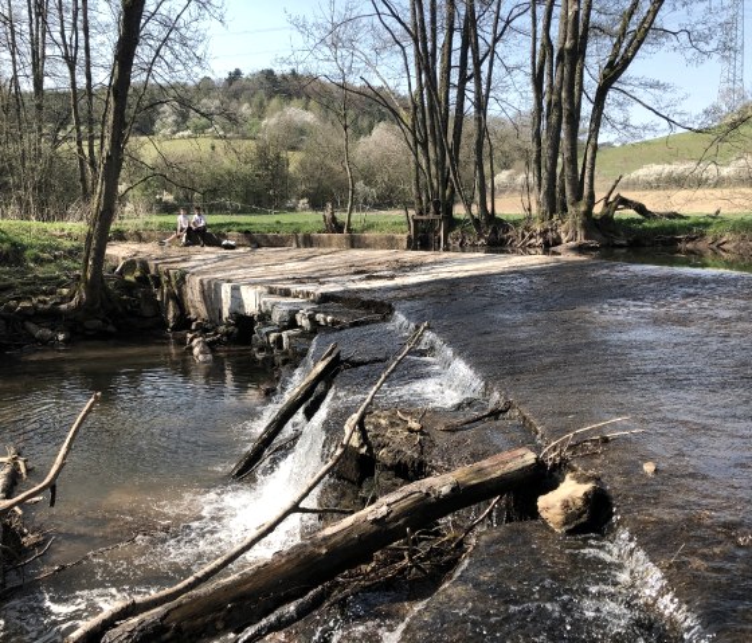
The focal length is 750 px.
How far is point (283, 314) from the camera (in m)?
8.867
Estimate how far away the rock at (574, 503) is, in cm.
280.7
